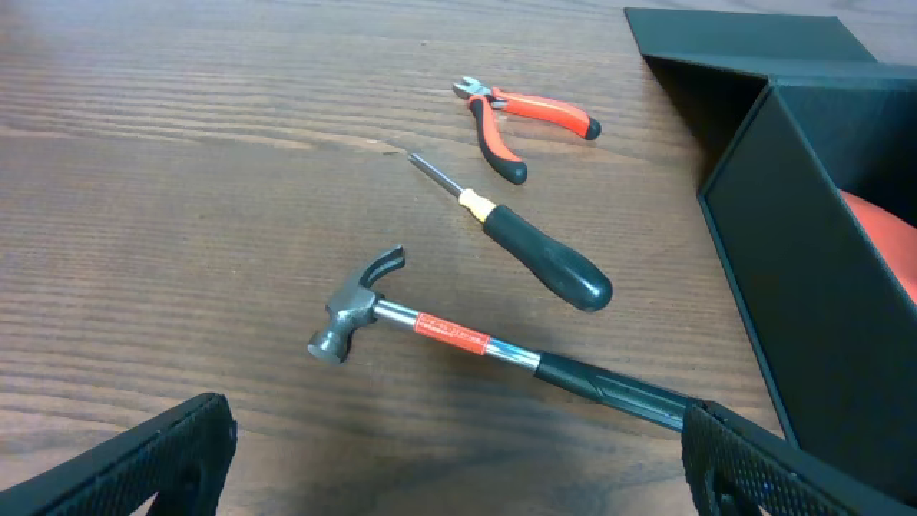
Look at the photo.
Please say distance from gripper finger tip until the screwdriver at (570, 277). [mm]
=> 145 millimeters away.
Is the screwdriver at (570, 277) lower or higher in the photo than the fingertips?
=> In the photo, the screwdriver at (570, 277) appears higher than the fingertips.
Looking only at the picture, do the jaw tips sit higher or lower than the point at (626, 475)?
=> The jaw tips are higher in the picture.
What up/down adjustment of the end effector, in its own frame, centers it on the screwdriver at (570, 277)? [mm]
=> Move 36 millimeters down.
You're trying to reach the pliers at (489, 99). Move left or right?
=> Easy: right.
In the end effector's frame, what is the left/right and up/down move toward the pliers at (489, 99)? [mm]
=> Go 19 millimeters right and 30 millimeters up.
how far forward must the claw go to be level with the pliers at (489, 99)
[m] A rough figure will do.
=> 0.27 meters ahead.
